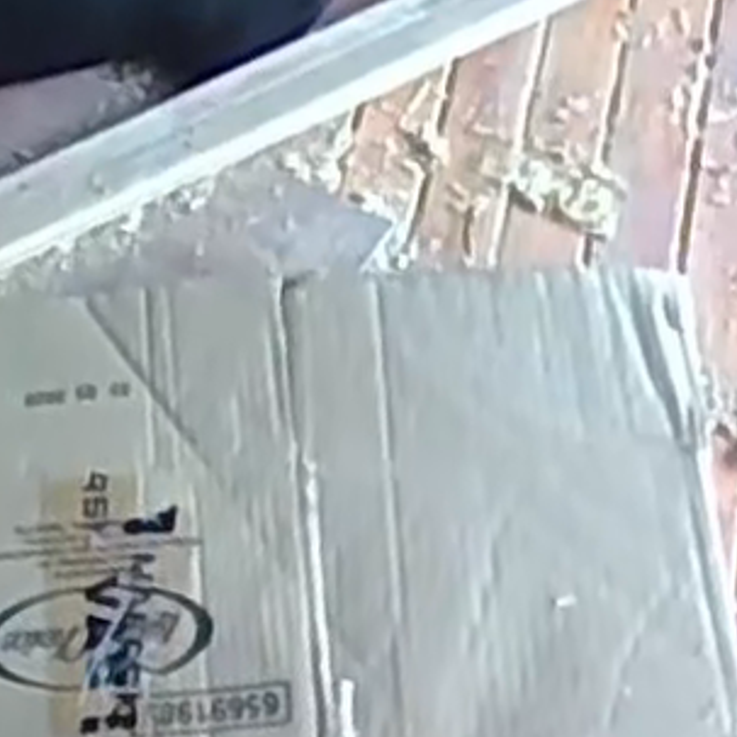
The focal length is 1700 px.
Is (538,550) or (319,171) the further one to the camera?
(319,171)

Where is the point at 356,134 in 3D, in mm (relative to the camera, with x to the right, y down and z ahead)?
(-7, -129, 935)

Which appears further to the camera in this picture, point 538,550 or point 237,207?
point 237,207

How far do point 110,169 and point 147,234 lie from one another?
0.040 m

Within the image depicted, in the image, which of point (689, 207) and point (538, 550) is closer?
point (538, 550)

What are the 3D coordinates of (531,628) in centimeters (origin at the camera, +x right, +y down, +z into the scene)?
(7.1, 11.4, 76.3)

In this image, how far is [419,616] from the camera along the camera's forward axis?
0.771 m

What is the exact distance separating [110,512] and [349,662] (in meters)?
0.136

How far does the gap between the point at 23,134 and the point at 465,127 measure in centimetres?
24.6

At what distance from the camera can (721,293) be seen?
0.864 meters

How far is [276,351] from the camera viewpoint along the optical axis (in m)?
0.848

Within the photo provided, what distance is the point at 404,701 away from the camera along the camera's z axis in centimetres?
75.1

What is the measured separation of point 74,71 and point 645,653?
0.448 m

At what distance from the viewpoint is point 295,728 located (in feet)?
2.449

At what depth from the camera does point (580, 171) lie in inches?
36.04

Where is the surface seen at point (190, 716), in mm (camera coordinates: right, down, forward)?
(-78, 152, 750)

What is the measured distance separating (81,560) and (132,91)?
0.296 metres

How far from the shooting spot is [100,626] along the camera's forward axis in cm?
77.1

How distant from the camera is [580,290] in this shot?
85.1cm

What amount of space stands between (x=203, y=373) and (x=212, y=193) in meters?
0.123

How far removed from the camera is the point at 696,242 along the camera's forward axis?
88.3 cm
